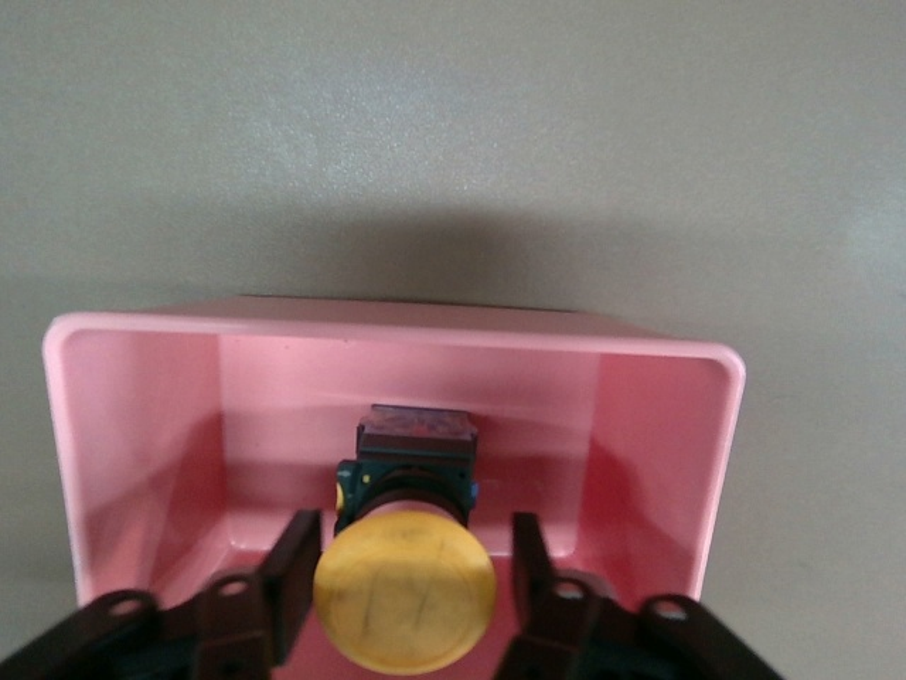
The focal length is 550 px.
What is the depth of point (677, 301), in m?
0.19
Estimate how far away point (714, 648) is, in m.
0.10
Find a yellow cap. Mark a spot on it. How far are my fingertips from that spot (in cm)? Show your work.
Where the fingertips would meet: at (420, 541), depth ≈ 16.4 cm
Yellow cap: at (404, 580), depth ≈ 11.5 cm
Forward = object depth - fingertip depth = 11.5 - 16.4 = -4.9 cm
Right of the fingertips ≈ 0.0 cm
Down from the fingertips ≈ -1.0 cm
Distance = sqrt(forward^2 + right^2 + down^2) = sqrt((-4.9)^2 + 0.0^2 + (-1.0)^2) = 5.0 cm
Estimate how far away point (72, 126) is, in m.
0.16
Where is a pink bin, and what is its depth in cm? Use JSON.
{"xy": [205, 417], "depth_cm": 17.5}
